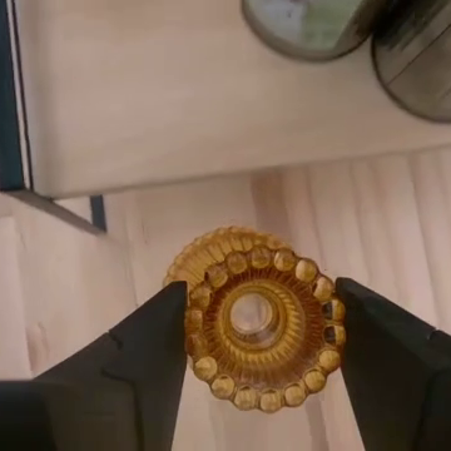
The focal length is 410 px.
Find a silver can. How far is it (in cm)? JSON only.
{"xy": [315, 30], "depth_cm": 18.9}
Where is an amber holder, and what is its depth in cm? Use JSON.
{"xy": [264, 361], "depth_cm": 10.1}
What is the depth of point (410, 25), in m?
0.181
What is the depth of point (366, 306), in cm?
8.7
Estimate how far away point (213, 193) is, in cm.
35.6
